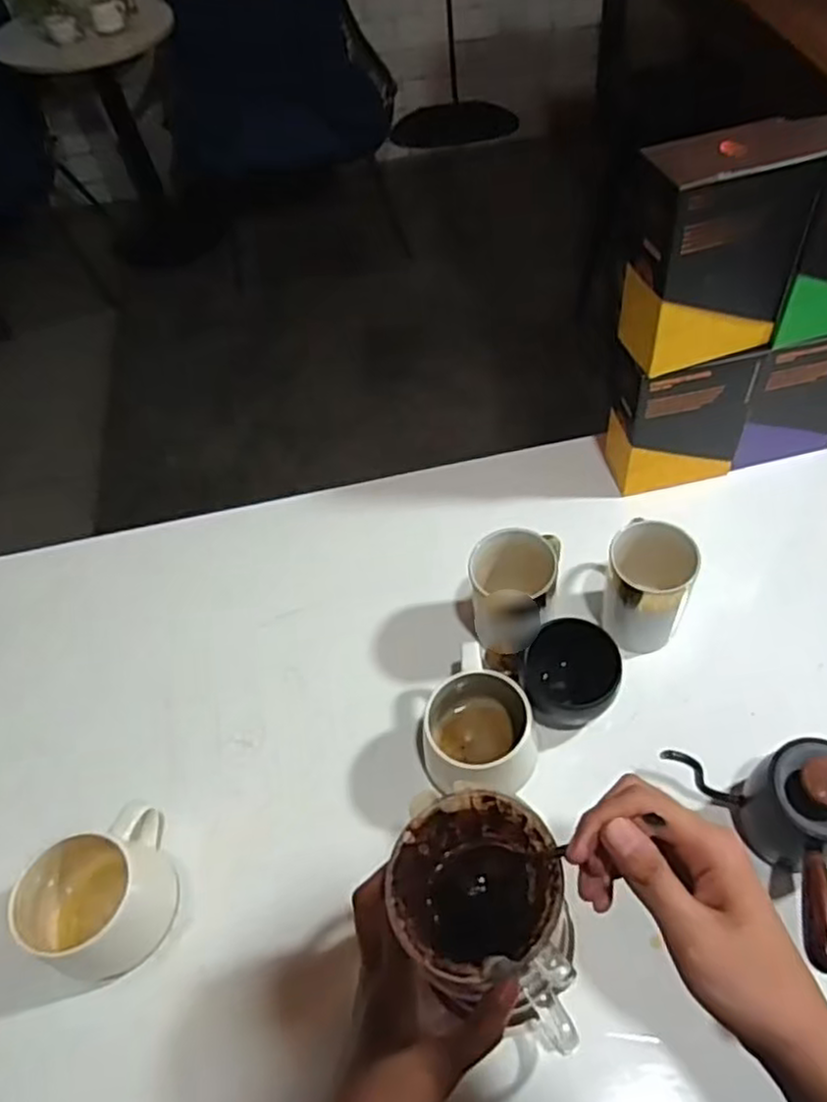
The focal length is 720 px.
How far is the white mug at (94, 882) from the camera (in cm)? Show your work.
Edges: (126, 807), (126, 973)
Real size: about 11.9 cm
Size in pixels = 973 - 807 = 166 px
Distance = focal length * real size / size in pixels = 720 * 11.9 / 166 = 51.6 cm
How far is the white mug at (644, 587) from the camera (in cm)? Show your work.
Edges: (645, 519), (645, 654)
Real size: about 11.5 cm
Size in pixels = 654 - 519 = 135 px
Distance = focal length * real size / size in pixels = 720 * 11.5 / 135 = 61.3 cm
